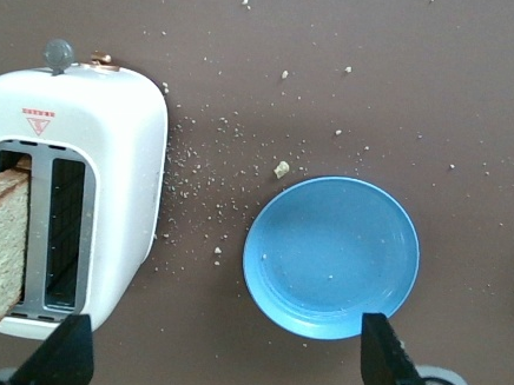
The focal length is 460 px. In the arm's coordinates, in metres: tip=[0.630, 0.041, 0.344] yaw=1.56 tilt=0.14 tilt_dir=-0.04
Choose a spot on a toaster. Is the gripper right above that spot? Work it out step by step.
Toaster: pixel (70, 187)
Spot straight below the gripper: (249, 135)
Offset right in the picture ≈ -0.151 m
Offset up in the picture ≈ -0.019 m
Picture right, in the arm's axes = (cos(yaw), sin(yaw)) = (cos(1.56), sin(1.56)) = (0.011, 1.000)
Picture up, in the arm's axes = (-sin(yaw), cos(yaw)) = (-1.000, 0.011)
Move = offset right × picture right + offset up × picture up = -0.151 × (0.011, 1.000) + (-0.019) × (-1.000, 0.011) = (0.017, -0.151) m
Goal = tip + move = (0.630, 0.041) + (0.017, -0.151) = (0.647, -0.110) m
Distance to move = √(0.017² + (-0.151)²) = 0.152 m
Lined up (within 0.02 m)? 0.152 ≥ 0.02, so no
